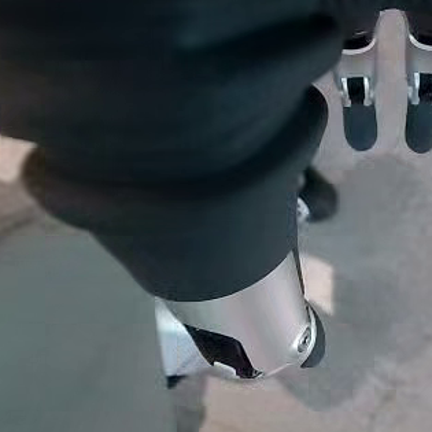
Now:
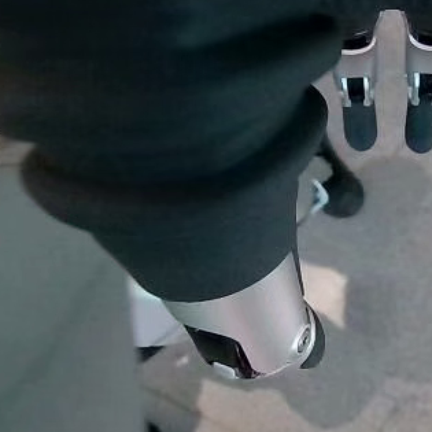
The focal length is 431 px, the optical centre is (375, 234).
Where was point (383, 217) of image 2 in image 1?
[363, 213]
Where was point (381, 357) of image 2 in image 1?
[371, 346]
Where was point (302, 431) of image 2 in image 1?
[300, 422]
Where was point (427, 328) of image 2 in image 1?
[412, 316]
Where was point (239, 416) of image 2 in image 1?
[238, 412]
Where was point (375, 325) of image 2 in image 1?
[362, 317]
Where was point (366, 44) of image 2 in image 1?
on the gripper
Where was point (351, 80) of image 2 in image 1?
on the gripper
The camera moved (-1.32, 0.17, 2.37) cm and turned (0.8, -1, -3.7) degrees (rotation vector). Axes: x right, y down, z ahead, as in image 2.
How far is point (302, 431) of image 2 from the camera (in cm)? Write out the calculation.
Same point in image 1: (300, 422)
Lens distortion: small
With the camera's turn undone = (300, 422) rotated by (-0.8, 1, 3.7) degrees = (295, 424)
Parallax in x = 295 - 302 = -7 px, too small to triangulate
Depth ~ 54.8 cm
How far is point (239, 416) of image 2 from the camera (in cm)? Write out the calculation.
Same point in image 1: (238, 412)
Lens distortion: small
With the camera's turn undone = (238, 412) rotated by (-0.8, 1, 3.7) degrees = (234, 409)
Parallax in y = 409 - 416 = -7 px, too small to triangulate
Depth ~ 54.8 cm
